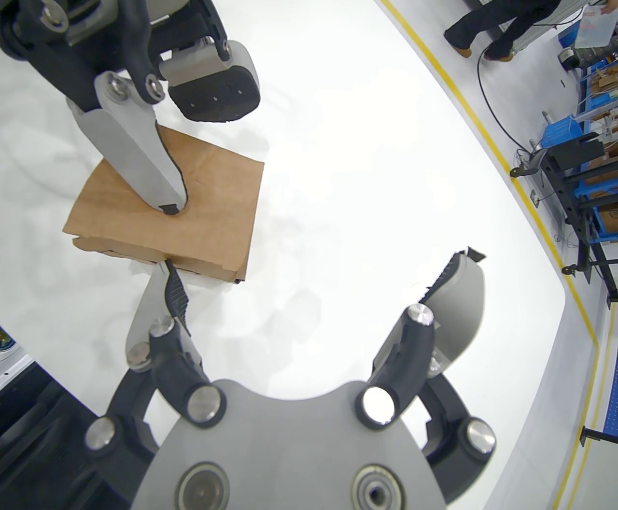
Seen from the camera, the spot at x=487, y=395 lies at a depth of 13 inches.
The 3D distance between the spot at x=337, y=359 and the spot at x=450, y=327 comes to 7 inches.
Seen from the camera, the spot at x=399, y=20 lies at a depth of 56 inches.
